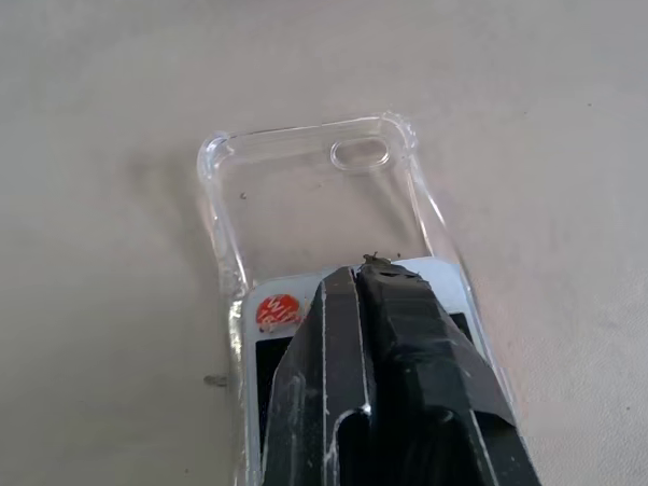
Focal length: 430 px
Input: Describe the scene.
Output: A clear phone case with a rounded camera cutout lies on a plain pale surface. A black gripper reaches in from the bottom, over a flat white-and-black item with a round red sticker. A few dark specks are scattered around.
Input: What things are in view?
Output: Clear phone case, white-and-black flat item with a red sticker, black gripper, pale surface
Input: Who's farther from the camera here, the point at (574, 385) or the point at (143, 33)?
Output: the point at (143, 33)
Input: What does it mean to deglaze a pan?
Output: Loosening browned bits with liquid
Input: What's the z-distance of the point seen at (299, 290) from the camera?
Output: 9.5 cm
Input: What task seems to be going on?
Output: The gripper seems to be handling a flat item at a clear phone case.
